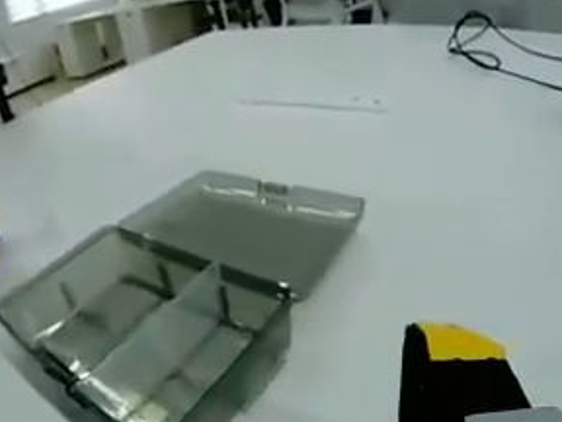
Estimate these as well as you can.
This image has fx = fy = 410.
> Please determine whether point <326, 295> is closer to the camera than point <14, 253>.
Yes
> How far is it from point <14, 282> over to point <90, 116>?
46.1 centimeters
> distance from camera to point <10, 30>?
379.6 centimeters
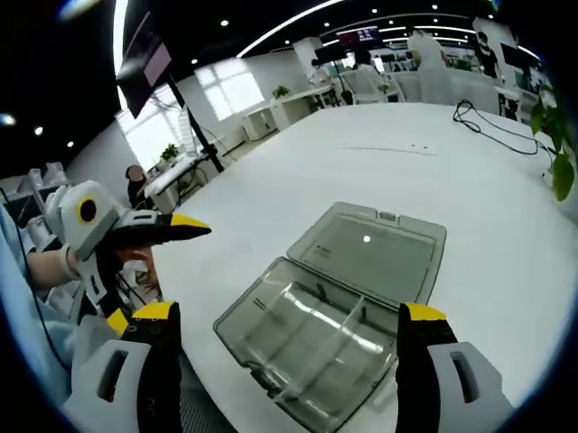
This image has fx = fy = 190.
> Please determine whether point <285, 336> is closer to the camera than point <230, 216>.
Yes
> How far is it from point <432, 282> over to point <346, 204>?
16.0 centimeters
> distance from camera to point <197, 103>?
369.5 centimeters
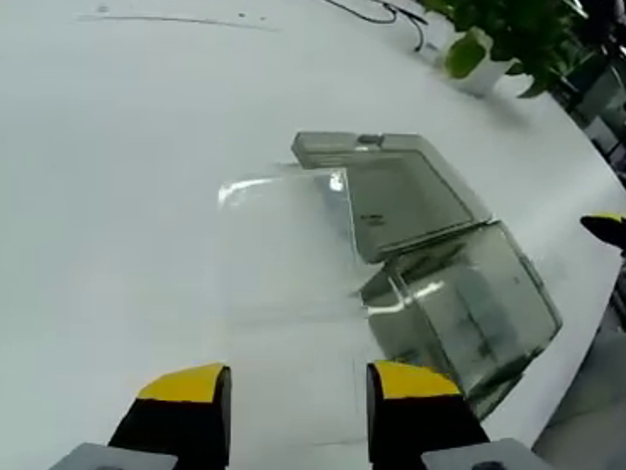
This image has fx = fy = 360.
> Please determine whether point <538, 16> is closer to the camera than point <348, 462>.
No
> How far is it from point <475, 447> over to point <538, 16>?
70.9 centimeters
> distance from camera to point <172, 268>?
19.5 centimeters
